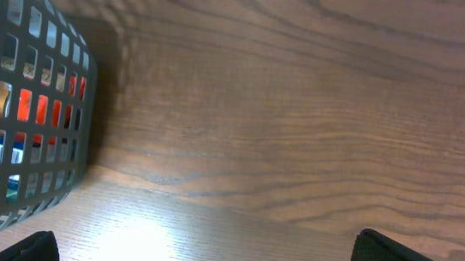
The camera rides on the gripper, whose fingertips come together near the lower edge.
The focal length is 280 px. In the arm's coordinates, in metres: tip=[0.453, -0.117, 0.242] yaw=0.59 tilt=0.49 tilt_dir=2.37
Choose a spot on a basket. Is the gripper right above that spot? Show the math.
Basket: at (15, 68)
Where the gripper would land: (229, 191)
Gap right in the image ≈ -0.158 m
Gap up in the image ≈ 0.105 m
Image right, in the arm's axes = (cos(yaw), sin(yaw)) = (cos(0.59), sin(0.59)) = (0.831, 0.556)
Image up, in the arm's axes = (-sin(yaw), cos(yaw)) = (-0.556, 0.831)
Move = gap right * image right + gap up * image up = -0.158 * (0.831, 0.556) + 0.105 * (-0.556, 0.831) = (-0.190, -0.001) m
Target = tip + move = (0.453, -0.117) + (-0.190, -0.001) = (0.263, -0.118) m
Length of the move = sqrt((-0.190)^2 + (-0.001)^2) = 0.190 m
Lined up (within 0.02 m)? 0.190 >= 0.02, so no
